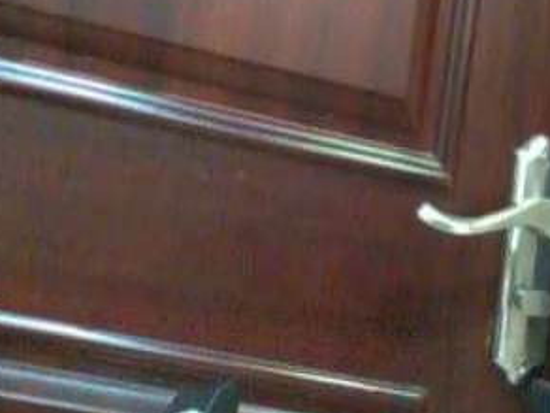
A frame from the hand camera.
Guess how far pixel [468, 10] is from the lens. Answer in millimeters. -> Depth: 467 mm.
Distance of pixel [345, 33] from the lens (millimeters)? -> Depth: 472 mm.
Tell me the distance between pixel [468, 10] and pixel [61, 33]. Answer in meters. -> I'd say 0.308 m.
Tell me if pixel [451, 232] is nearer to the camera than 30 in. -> yes
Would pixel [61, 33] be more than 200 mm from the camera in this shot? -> yes
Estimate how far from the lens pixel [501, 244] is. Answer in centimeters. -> I'd say 47.4 cm.
